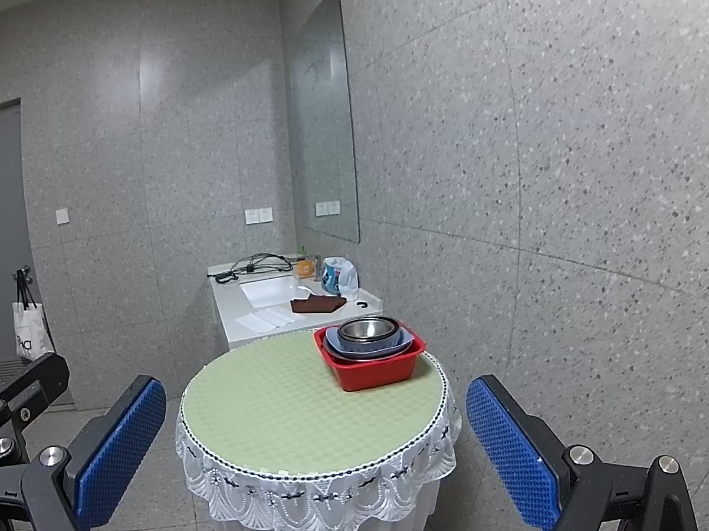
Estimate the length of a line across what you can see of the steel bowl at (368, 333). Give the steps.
Physical size ≈ 13.7 cm
Edge pixels: (337, 338), (401, 331)
Apparent size = √((401 − 337)² + (338 − 331)²) = 64 px
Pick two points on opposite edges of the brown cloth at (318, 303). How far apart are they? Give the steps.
Physical size ≈ 23.0 cm
Edge pixels: (290, 303), (344, 303)
Apparent size = 344 − 290 = 54 px
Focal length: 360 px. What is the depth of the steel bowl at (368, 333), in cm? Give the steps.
Depth = focal length × physical size ÷ apparent size = 360 × 13.7 ÷ 64 = 77.1 cm
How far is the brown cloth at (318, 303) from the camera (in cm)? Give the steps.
Depth = focal length × physical size ÷ apparent size = 360 × 23.0 ÷ 54 = 153.3 cm
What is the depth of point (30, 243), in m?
1.813
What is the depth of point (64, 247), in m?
1.895
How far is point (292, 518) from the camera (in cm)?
51.1
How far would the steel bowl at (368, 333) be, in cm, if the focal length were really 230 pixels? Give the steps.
Depth = focal length × physical size ÷ apparent size = 230 × 13.7 ÷ 64 = 49.2 cm
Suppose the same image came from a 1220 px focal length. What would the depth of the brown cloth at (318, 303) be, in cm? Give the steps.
Depth = focal length × physical size ÷ apparent size = 1220 × 23.0 ÷ 54 = 519.6 cm
